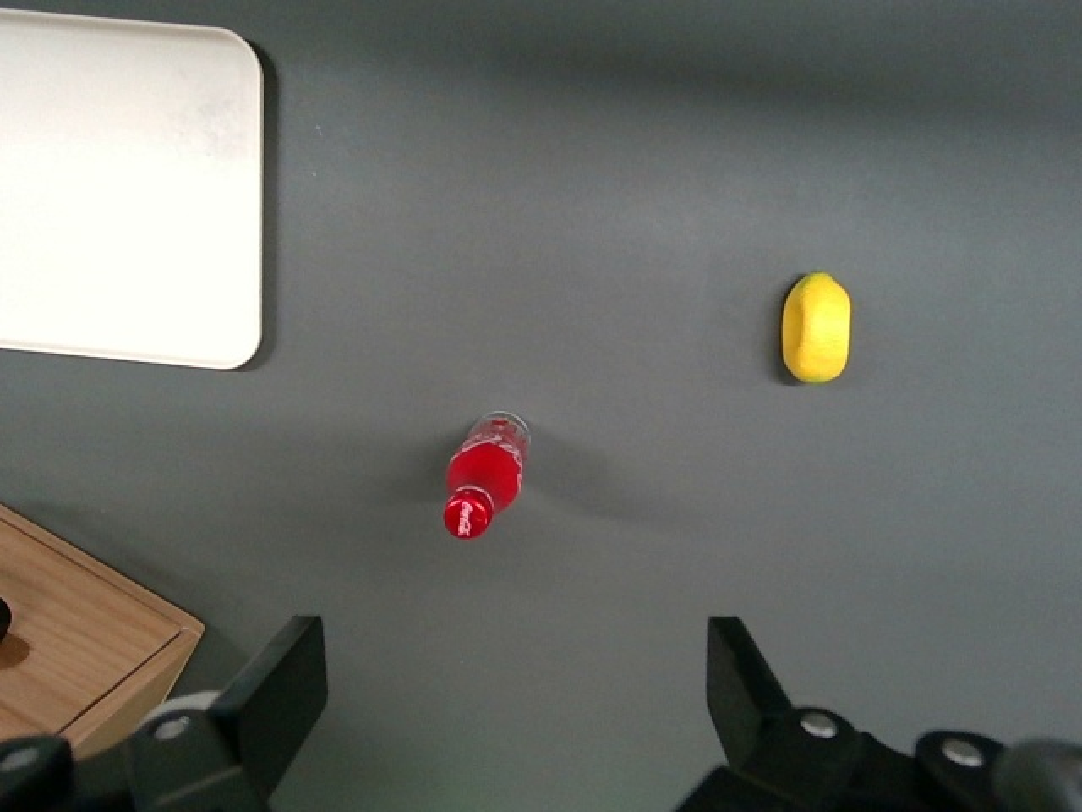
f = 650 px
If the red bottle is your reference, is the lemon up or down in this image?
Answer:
Up.
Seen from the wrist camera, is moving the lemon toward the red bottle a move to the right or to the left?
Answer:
Left.
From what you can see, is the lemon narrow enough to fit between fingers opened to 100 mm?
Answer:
Yep.
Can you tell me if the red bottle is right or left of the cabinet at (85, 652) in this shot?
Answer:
Right.
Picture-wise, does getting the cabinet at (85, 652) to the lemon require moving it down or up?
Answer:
Up.
